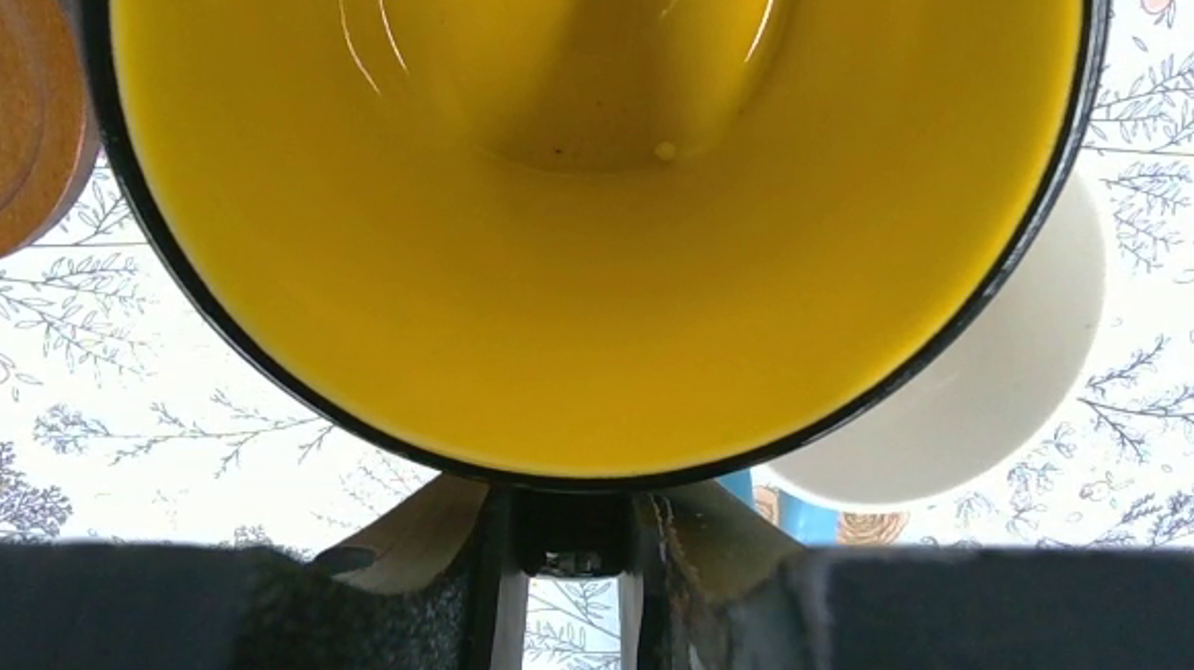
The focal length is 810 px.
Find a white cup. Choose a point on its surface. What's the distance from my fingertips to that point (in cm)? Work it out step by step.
Where the fingertips would meet: at (574, 408), depth ≈ 14.9 cm
White cup: at (993, 370), depth ≈ 17.6 cm
Ahead = object depth - fingertip depth = 17.6 - 14.9 = 2.7 cm
Right of the fingertips ≈ 9.2 cm
Down from the fingertips ≈ -0.5 cm
Total distance = √(ahead² + right² + down²) = √(2.7² + 9.2² + (-0.5)²) = 9.6 cm
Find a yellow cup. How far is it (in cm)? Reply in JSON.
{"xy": [592, 114], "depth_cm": 14.5}
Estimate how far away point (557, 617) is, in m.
0.294
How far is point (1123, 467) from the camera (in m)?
0.304
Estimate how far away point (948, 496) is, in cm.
16.4
